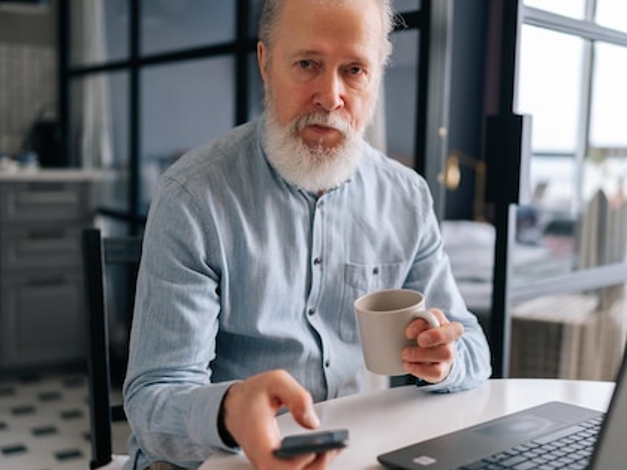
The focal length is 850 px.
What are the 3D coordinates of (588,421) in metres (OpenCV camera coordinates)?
(0.37, 0.25, 1.13)

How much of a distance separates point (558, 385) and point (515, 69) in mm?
778

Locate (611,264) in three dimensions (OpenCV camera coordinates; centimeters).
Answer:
(85, 8, 239)

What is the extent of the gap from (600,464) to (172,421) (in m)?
0.57

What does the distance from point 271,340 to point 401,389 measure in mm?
219

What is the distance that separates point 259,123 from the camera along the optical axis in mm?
1446

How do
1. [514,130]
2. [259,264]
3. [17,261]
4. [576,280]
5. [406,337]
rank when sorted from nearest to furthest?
[406,337] < [259,264] < [514,130] < [576,280] < [17,261]

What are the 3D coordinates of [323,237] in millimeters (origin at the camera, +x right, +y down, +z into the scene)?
(18, 4, 1429)

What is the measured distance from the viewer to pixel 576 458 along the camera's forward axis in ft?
3.20

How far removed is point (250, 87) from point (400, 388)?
1807mm

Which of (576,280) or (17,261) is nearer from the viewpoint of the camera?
(576,280)

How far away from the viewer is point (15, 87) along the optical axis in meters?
4.66

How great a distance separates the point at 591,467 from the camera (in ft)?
2.50

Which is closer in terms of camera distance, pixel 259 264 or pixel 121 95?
pixel 259 264

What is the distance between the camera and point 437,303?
151cm

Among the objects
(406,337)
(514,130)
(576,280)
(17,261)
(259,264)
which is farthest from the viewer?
(17,261)

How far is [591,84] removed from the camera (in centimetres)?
244

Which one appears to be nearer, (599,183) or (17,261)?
(599,183)

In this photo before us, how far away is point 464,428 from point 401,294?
0.66 feet

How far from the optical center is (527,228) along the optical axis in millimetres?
5109

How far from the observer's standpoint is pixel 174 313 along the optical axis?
120 cm

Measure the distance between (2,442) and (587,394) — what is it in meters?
2.56

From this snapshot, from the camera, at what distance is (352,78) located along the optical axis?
4.44ft
